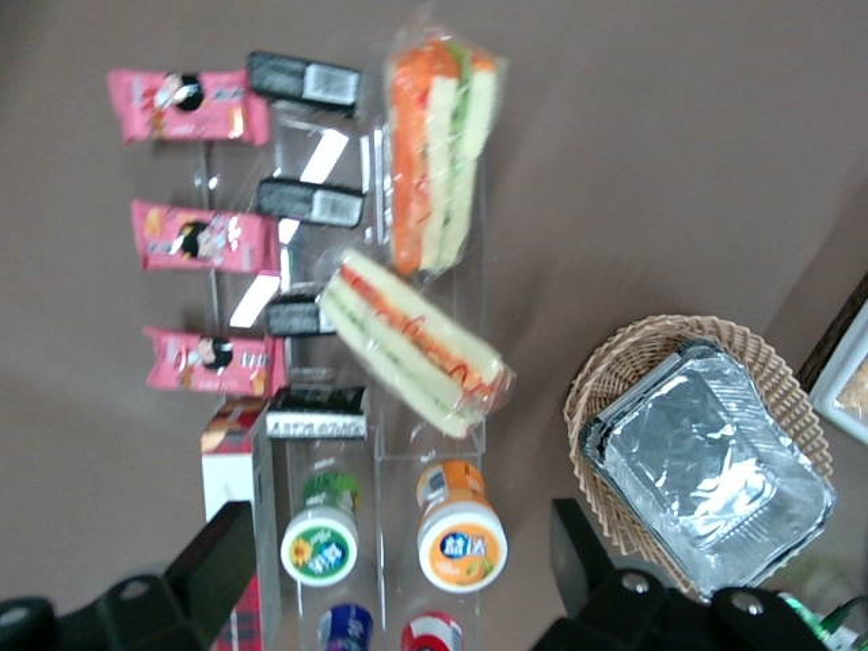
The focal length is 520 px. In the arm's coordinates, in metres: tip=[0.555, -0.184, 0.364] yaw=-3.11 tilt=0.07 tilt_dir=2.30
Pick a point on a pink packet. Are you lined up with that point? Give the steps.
Pink packet: at (158, 105)
Spot straight below the gripper: (411, 374)
Offset right in the picture ≈ -0.194 m
Offset up in the picture ≈ 0.183 m
Picture right, in the arm's axes = (cos(yaw), sin(yaw)) = (cos(-3.11), sin(-3.11)) = (-1.000, -0.032)
Picture up, in the arm's axes = (-sin(yaw), cos(yaw)) = (0.032, -1.000)
Move = offset right × picture right + offset up × picture up = -0.194 × (-1.000, -0.032) + 0.183 × (0.032, -1.000) = (0.200, -0.177) m
Goal = tip + move = (0.555, -0.184) + (0.200, -0.177) = (0.755, -0.361) m
Length of the move = √(0.200² + (-0.177)²) = 0.267 m
Lined up (within 0.02 m)? 0.267 ≥ 0.02, so no
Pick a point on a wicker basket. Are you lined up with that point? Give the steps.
Wicker basket: at (646, 342)
Spot straight below the gripper: (411, 374)
Offset right in the picture ≈ 0.219 m
Offset up in the picture ≈ -0.030 m (measured parallel to the ground, though from here the point appears above the landing spot)
Picture right, in the arm's axes = (cos(yaw), sin(yaw)) = (cos(-3.11), sin(-3.11)) = (-1.000, -0.032)
Picture up, in the arm's axes = (-sin(yaw), cos(yaw)) = (0.032, -1.000)
Move = offset right × picture right + offset up × picture up = 0.219 × (-1.000, -0.032) + (-0.030) × (0.032, -1.000) = (-0.220, 0.023) m
Goal = tip + move = (0.555, -0.184) + (-0.220, 0.023) = (0.335, -0.161) m
Length of the move = √((-0.220)² + 0.023²) = 0.221 m
Lined up (within 0.02 m)? 0.221 ≥ 0.02, so no
